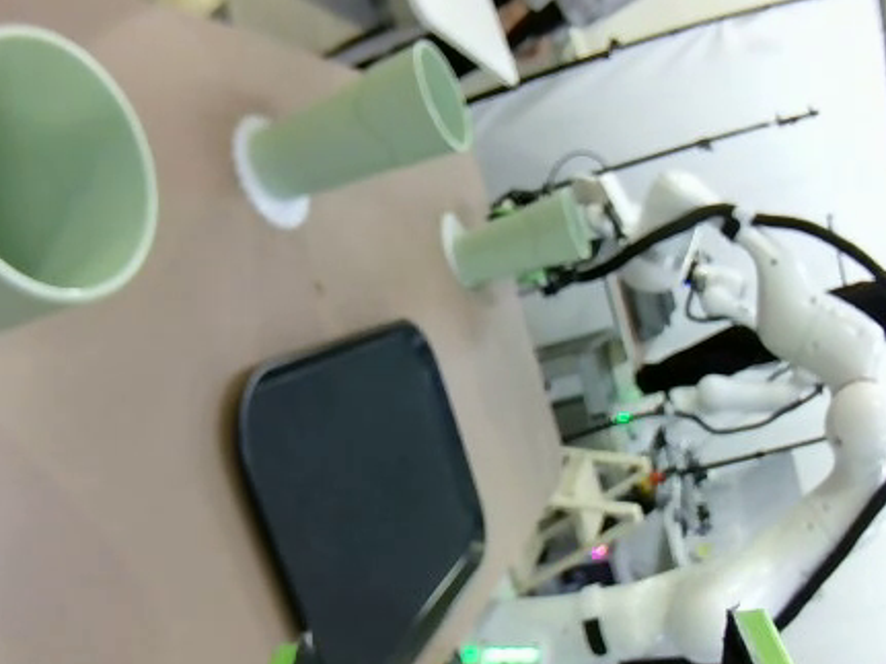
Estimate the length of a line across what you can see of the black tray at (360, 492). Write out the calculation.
True size ≈ 26.4 cm
Edges: (316, 349), (416, 656)
Apparent size = √((416 − 316)² + (656 − 349)²) = 323 px
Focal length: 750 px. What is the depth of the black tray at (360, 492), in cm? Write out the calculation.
Depth = focal length × true size / apparent size = 750 × 26.4 / 323 = 61.3 cm
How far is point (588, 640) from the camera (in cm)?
99.7
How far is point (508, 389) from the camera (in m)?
1.010
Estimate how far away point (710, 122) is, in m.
2.591
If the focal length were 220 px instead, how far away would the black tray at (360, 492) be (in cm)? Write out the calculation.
Depth = focal length × true size / apparent size = 220 × 26.4 / 323 = 18.0 cm
